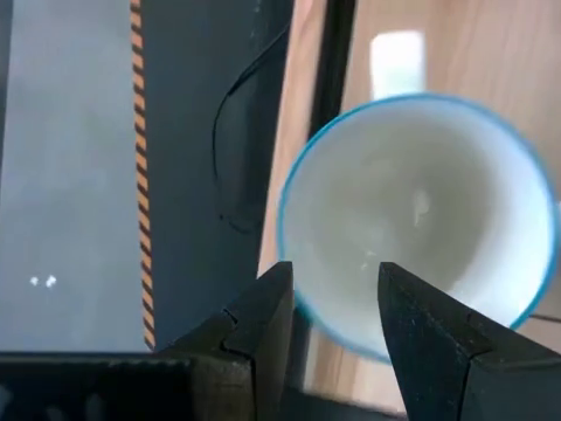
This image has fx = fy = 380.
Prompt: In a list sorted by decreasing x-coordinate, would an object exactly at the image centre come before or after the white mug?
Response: After

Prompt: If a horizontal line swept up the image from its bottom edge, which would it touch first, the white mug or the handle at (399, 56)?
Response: The white mug

